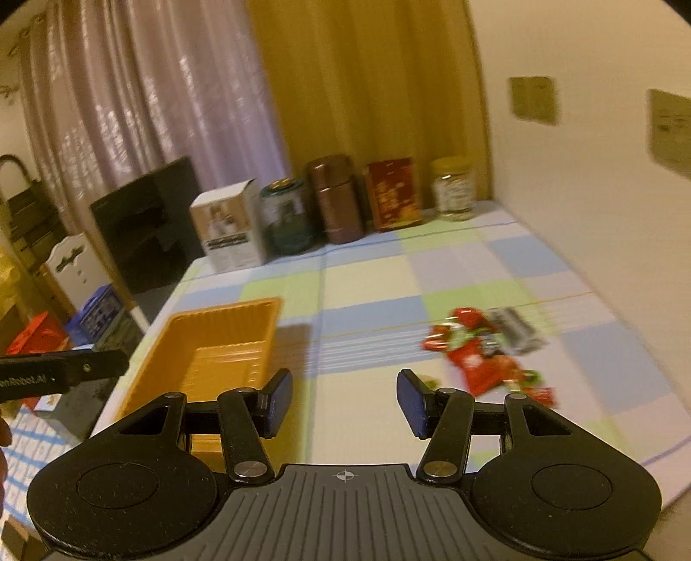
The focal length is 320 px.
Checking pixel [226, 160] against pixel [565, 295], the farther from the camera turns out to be pixel [226, 160].
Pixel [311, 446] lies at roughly 0.339 m from the camera.
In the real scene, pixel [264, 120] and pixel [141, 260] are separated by 0.909 m, point to point.
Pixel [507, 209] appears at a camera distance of 0.716 m.
